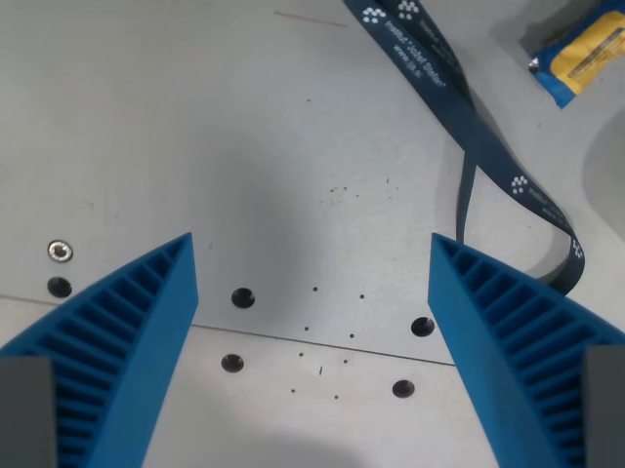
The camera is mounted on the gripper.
Of point (306, 433) and point (218, 68), which is a longer way from the camera? -> point (306, 433)
Tell me the distance between the camera and point (203, 20). Answer in inches. -> 14.3 inches
Range to point (425, 195)? Answer in inches. -> 16.2 inches
At what distance from the camera does point (385, 120) appear? Answer in inches. -> 15.4 inches
Can you measure point (218, 68) to point (517, 31)? Answer in inches. -> 7.4 inches
How far does point (517, 31) lie from the point of view of this shot? Answer in inches. -> 14.5 inches
I'd like the distance from the camera to point (221, 429). Answer in inches. -> 19.8 inches
